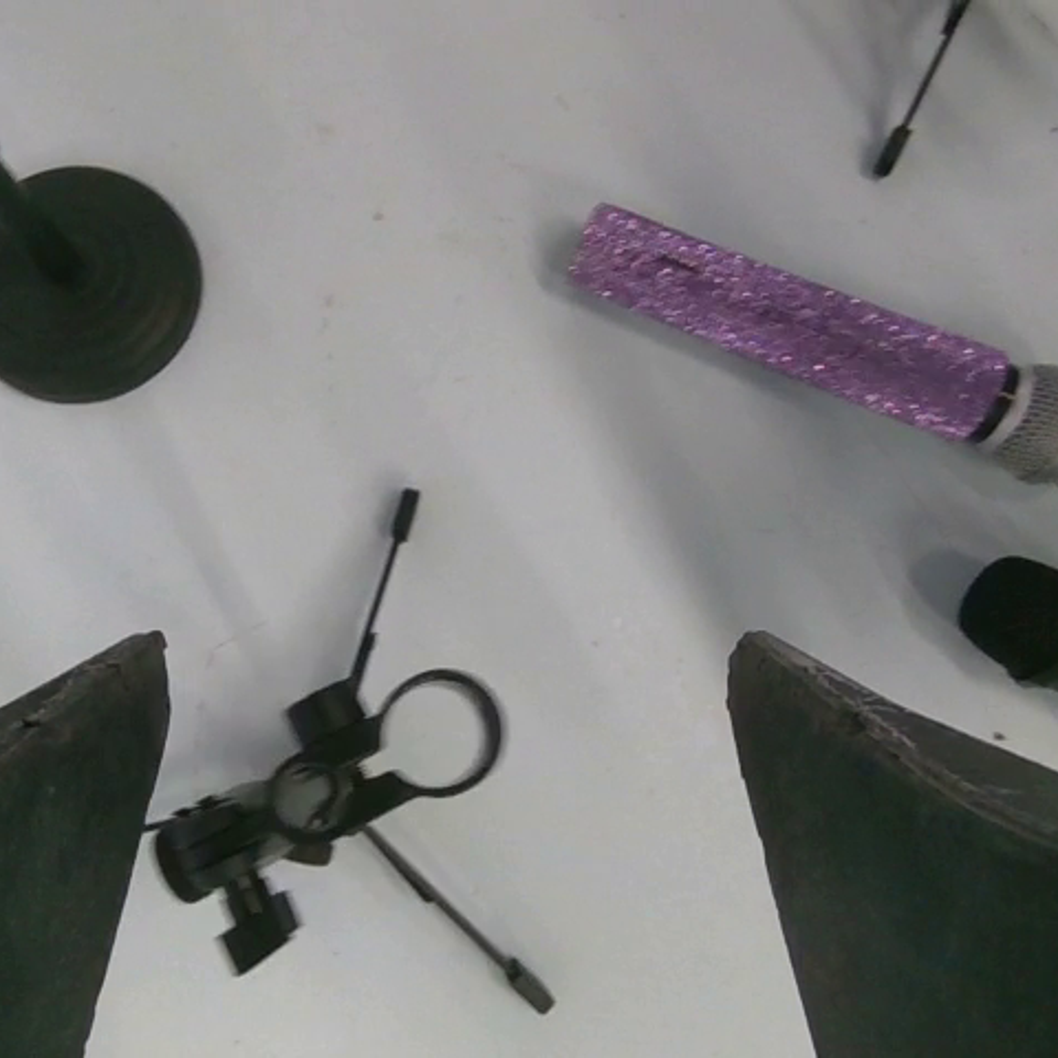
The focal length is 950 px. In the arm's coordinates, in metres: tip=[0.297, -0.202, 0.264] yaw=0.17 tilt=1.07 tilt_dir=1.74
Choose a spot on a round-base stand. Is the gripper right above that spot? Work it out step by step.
Round-base stand: pixel (73, 285)
Where the gripper would land: (459, 698)
Error right in the picture: about -0.167 m
Error up in the picture: about 0.179 m
Picture right, in the arm's axes = (cos(yaw), sin(yaw)) = (cos(0.17), sin(0.17)) = (0.986, 0.169)
Picture up, in the arm's axes = (-sin(yaw), cos(yaw)) = (-0.169, 0.986)
Move = error right * picture right + error up * picture up = -0.167 * (0.986, 0.169) + 0.179 * (-0.169, 0.986) = (-0.195, 0.148) m
New position = tip + move = (0.297, -0.202) + (-0.195, 0.148) = (0.102, -0.054) m
Length of the move = sqrt((-0.195)^2 + 0.148^2) = 0.245 m
Lined up (within 0.02 m)? 0.245 >= 0.02, so no
